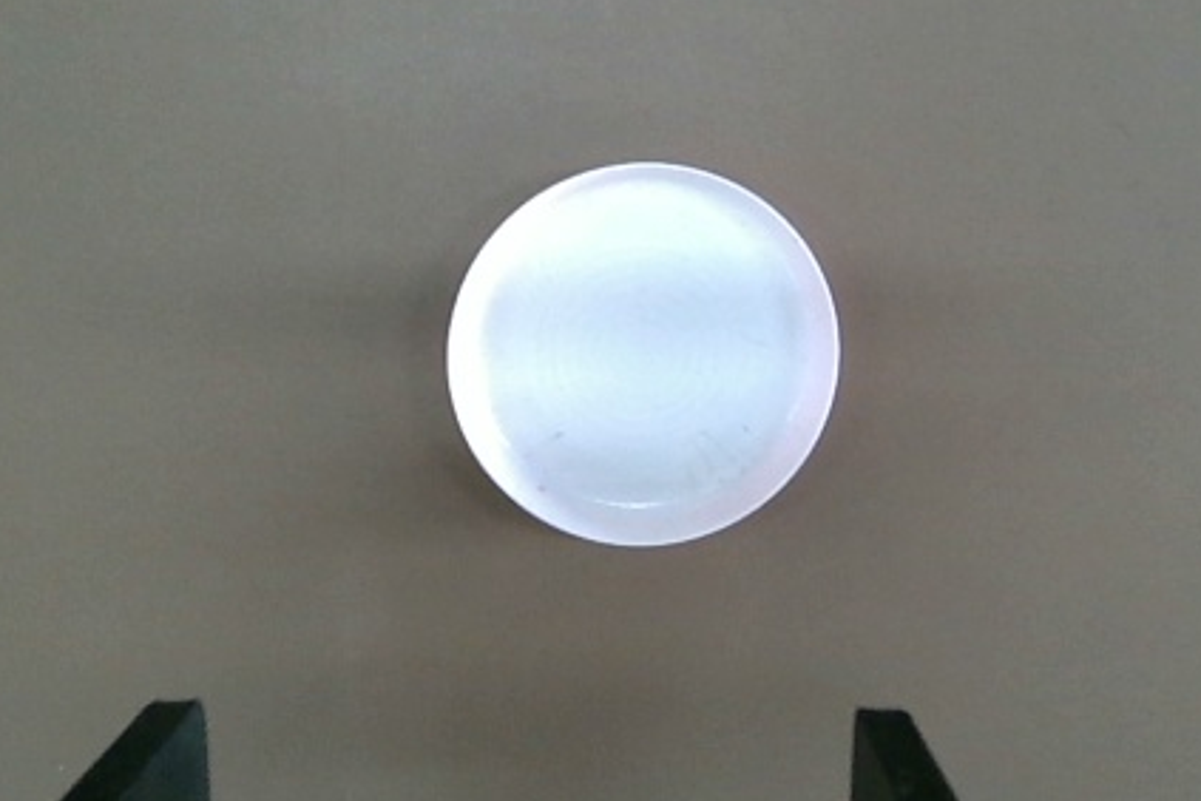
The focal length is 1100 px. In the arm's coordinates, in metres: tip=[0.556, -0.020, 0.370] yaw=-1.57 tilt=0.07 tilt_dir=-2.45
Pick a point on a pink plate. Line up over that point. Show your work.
Pink plate: at (645, 353)
Going straight down, the gripper lands at: (545, 327)
Gap right in the picture ≈ 0.048 m
Gap up in the picture ≈ -0.014 m
Picture right, in the arm's axes = (cos(yaw), sin(yaw)) = (cos(-1.57), sin(-1.57)) = (0.001, -1.000)
Picture up, in the arm's axes = (-sin(yaw), cos(yaw)) = (1.000, 0.001)
Move = gap right · picture right + gap up · picture up = 0.048 · (0.001, -1.000) + (-0.014) · (1.000, 0.001) = (-0.014, -0.048) m
New position = tip + move = (0.556, -0.020) + (-0.014, -0.048) = (0.542, -0.068) m
Distance to move = √((-0.014)² + (-0.048)²) = 0.050 m
Lined up before moving (within 0.02 m)? 0.050 ≥ 0.02, so no
